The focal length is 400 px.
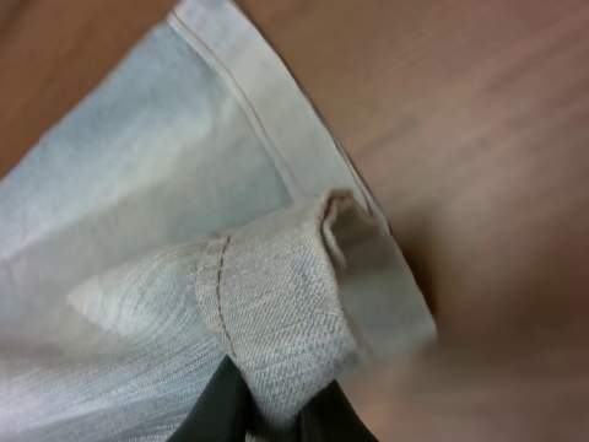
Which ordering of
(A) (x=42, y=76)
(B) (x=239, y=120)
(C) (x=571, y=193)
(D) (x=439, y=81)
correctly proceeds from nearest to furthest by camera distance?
(C) (x=571, y=193) < (D) (x=439, y=81) < (B) (x=239, y=120) < (A) (x=42, y=76)

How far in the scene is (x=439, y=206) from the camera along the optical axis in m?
0.19

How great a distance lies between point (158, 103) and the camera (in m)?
0.26

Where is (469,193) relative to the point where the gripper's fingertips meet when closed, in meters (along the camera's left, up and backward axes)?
(-0.083, 0.047, -0.086)

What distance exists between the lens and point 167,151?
0.851 ft

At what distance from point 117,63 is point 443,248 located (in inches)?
9.71

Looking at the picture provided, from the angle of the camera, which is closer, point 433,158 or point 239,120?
point 433,158

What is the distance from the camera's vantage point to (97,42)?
28.3 centimetres

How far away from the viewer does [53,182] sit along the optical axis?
12.05 inches

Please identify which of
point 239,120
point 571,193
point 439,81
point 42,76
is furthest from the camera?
point 42,76

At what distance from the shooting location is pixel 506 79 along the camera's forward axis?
0.572 feet

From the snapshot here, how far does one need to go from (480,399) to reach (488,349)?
23 mm

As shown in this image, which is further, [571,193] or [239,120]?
[239,120]

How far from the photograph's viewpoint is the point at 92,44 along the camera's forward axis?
0.28 metres

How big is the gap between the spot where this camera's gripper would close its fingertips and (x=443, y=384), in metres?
0.12

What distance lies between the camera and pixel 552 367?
0.550ft

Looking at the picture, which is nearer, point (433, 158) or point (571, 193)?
point (571, 193)

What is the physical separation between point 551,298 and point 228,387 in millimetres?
153

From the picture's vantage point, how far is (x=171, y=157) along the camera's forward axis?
10.19 inches

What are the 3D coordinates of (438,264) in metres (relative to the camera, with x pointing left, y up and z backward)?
(-0.066, -0.020, -0.186)

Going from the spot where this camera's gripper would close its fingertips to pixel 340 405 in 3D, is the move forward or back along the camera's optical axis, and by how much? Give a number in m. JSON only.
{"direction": "back", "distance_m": 0.031}

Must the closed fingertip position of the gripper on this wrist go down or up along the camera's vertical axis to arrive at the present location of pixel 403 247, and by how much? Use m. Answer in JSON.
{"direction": "up", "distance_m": 0.022}

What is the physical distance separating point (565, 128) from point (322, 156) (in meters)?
0.10

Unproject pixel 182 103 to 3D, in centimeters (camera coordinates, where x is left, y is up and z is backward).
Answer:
(7.3, 7.6, -25.4)

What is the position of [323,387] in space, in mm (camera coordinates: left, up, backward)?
(-5, -29, -70)

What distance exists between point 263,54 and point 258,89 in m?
0.02

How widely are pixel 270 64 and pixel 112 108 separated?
129 millimetres
